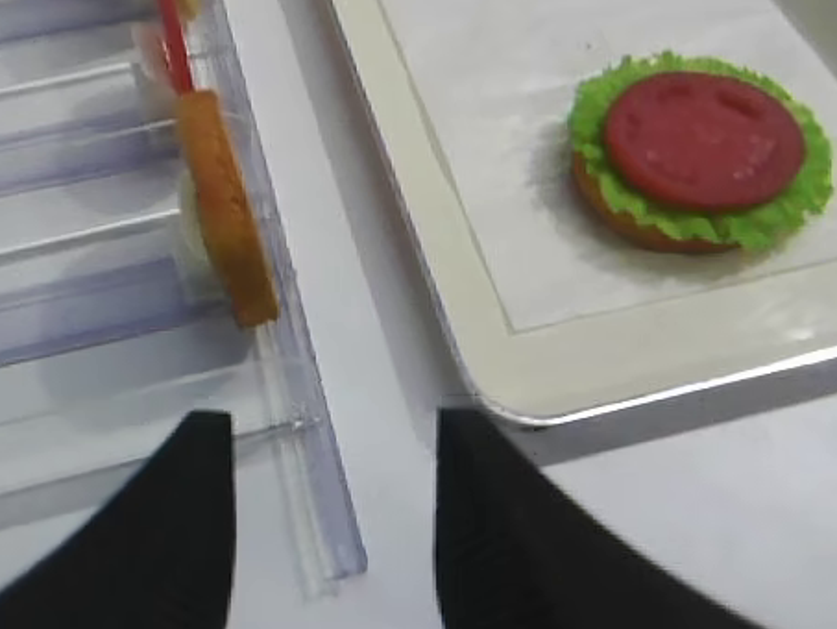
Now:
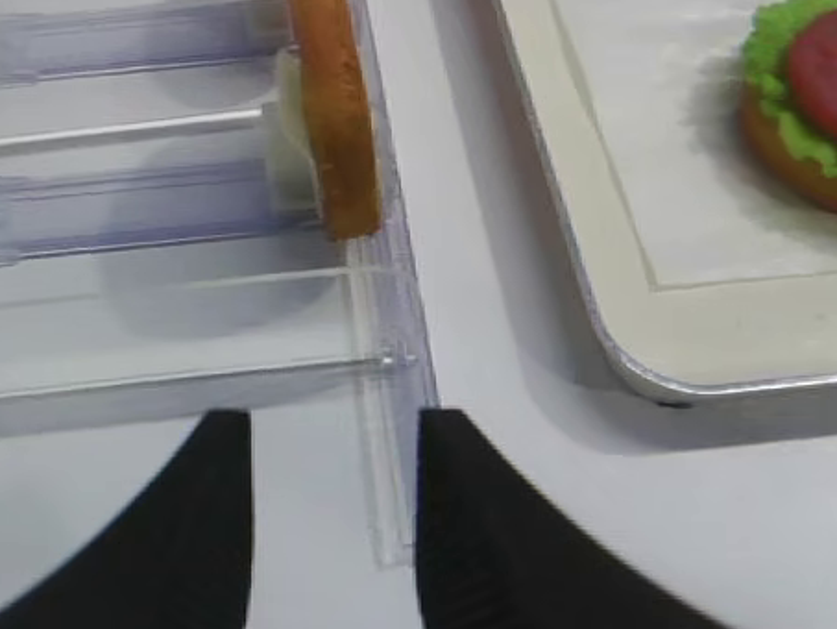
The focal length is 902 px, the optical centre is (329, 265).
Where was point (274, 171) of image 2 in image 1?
[183, 267]
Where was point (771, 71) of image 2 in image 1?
[591, 139]
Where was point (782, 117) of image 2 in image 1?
[602, 178]
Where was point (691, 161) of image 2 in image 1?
[535, 218]
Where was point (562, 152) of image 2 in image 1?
[428, 222]
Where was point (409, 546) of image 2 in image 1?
[328, 583]
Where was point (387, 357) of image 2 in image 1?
[297, 421]
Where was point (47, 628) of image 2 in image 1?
on the gripper
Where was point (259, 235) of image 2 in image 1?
[177, 326]
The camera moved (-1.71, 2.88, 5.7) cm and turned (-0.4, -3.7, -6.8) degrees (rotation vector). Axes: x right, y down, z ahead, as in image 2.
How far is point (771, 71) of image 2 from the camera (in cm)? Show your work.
Match in image 1: (591, 139)
Lens distortion: small
Without the rotation = (591, 139) rotated by (0.4, 3.7, 6.8) degrees = (669, 166)
Parallax in x = 669 - 771 = -102 px
Pixels from centre = 669 - 329 = 340 px
Depth = (focal length × move right - pixels from centre × move ahead) / parallax = (902 × (-1.71) - 340 × 5.7) / (-102) = (-1542.42 - 1938) / (-102) = -3480.42 / (-102) = 34.1 cm
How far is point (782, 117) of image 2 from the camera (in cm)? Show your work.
Match in image 1: (602, 178)
Lens distortion: small
Without the rotation = (602, 178) rotated by (0.4, 3.7, 6.8) degrees = (676, 207)
Parallax in x = 676 - 782 = -106 px
Pixels from centre = 676 - 329 = 347 px
Depth = (focal length × move right - pixels from centre × move ahead) / parallax = (902 × (-1.71) - 347 × 5.7) / (-106) = (-1542.42 - 1977.9) / (-106) = -3520.32 / (-106) = 33.2 cm
